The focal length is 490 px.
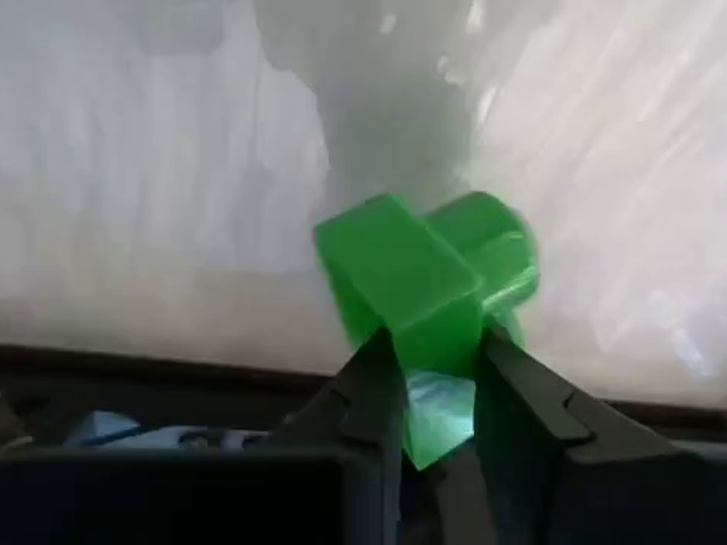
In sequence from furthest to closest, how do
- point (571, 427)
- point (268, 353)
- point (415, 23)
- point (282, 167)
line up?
point (268, 353) > point (282, 167) > point (415, 23) > point (571, 427)

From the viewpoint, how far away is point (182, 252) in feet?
0.448

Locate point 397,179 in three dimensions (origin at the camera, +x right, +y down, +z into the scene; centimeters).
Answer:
(0.9, -2.3, 12.4)

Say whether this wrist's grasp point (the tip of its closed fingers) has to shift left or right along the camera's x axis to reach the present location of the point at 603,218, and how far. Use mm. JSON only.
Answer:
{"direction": "right", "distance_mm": 52}

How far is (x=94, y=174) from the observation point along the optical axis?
119 millimetres

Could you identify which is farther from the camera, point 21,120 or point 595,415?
point 21,120

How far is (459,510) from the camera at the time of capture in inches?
6.29

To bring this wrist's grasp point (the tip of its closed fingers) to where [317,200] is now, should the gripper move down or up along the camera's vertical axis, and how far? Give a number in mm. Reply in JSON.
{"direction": "up", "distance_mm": 37}

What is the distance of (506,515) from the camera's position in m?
0.082

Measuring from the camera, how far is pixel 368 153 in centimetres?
11.8

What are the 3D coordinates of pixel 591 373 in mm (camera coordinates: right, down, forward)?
(92, 40, 193)

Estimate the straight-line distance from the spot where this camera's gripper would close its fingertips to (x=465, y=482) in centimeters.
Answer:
8.1

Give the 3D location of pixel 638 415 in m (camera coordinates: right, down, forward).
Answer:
(0.122, 0.063, 0.210)

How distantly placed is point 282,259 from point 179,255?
0.091 feet

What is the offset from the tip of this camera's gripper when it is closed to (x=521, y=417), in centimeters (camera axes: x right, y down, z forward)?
(0.8, 0.4, -3.6)

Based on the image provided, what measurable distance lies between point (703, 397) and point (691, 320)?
66 mm

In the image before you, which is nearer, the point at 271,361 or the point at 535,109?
the point at 535,109

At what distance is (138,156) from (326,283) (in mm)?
60

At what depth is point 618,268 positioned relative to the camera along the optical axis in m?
0.151

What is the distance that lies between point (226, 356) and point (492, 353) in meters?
0.108

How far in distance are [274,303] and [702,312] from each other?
150mm

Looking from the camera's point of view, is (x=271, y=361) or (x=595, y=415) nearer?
(x=595, y=415)

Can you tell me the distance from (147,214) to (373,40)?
0.071 m

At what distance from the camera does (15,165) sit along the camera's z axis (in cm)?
11.6

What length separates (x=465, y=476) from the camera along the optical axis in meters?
0.168

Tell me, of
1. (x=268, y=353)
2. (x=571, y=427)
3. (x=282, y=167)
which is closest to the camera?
(x=571, y=427)

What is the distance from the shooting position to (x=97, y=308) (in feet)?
0.493
